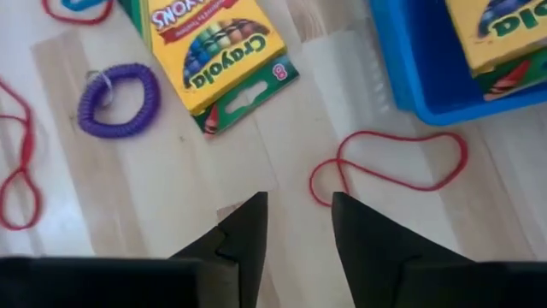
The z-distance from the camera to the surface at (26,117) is 19.5 cm.
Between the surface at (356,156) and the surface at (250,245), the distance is 11.4 cm.
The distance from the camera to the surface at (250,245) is 7.2 cm.
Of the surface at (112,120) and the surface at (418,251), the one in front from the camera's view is the surface at (418,251).
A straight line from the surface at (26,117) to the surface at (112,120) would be 6.7 cm long.
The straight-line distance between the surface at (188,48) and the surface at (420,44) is 14.0 cm.
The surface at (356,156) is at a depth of 16.8 cm.
